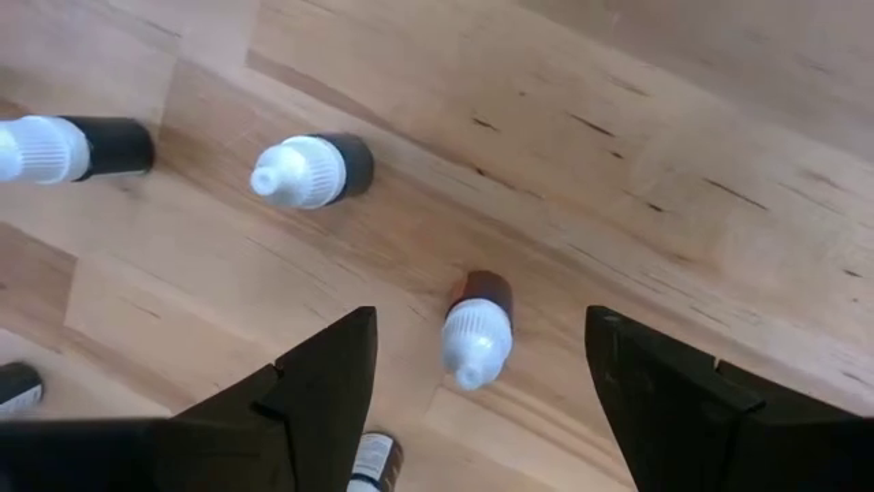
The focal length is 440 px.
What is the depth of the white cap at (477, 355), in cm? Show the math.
True span: about 2.2 cm
Endpoints: (477, 298), (477, 387)
Span in pixels = 387 - 298 = 89 px
Distance from the camera = focal length * true span / span in pixels = 440 * 2.2 / 89 = 10.9 cm
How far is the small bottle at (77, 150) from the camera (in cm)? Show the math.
True span: about 1.8 cm
Endpoints: (77, 116), (77, 181)
Span in pixels = 181 - 116 = 65 px
Distance from the camera = focal length * true span / span in pixels = 440 * 1.8 / 65 = 12.2 cm
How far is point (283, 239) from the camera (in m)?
0.142
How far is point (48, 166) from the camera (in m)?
0.112
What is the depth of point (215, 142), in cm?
13.8
